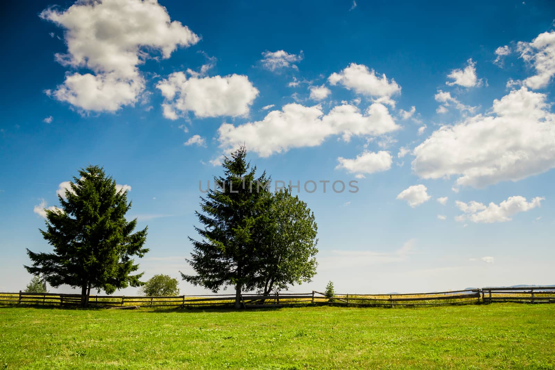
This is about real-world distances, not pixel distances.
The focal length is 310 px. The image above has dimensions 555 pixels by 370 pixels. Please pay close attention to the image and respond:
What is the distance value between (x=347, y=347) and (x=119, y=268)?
1176 inches

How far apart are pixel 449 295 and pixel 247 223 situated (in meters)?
21.0

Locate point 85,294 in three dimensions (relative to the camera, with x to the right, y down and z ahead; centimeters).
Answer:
(-2096, 1194, 3366)

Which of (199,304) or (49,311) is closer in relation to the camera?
(49,311)

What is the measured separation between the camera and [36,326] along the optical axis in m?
17.2

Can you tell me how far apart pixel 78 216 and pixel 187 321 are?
21695 millimetres

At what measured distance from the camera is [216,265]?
108 ft

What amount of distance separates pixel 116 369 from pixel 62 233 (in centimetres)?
2992

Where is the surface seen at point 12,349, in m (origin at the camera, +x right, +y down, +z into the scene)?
(-9.99, 6.21, 11.64)

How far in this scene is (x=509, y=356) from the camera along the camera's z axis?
1052 cm

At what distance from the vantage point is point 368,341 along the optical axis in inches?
527

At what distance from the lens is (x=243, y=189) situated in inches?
1377

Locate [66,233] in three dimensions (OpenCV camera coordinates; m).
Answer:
(-22.73, 5.20, 33.31)

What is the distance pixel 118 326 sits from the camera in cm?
1766

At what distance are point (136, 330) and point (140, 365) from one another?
674 centimetres

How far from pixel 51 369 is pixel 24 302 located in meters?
33.9

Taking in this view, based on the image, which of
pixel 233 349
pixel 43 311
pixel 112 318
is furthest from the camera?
pixel 43 311

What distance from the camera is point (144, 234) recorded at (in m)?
36.7

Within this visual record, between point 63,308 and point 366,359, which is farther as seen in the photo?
point 63,308

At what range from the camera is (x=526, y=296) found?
2781cm

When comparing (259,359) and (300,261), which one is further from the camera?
(300,261)

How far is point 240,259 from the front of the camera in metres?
32.4

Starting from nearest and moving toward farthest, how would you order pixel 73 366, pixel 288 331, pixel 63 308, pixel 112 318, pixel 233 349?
pixel 73 366
pixel 233 349
pixel 288 331
pixel 112 318
pixel 63 308
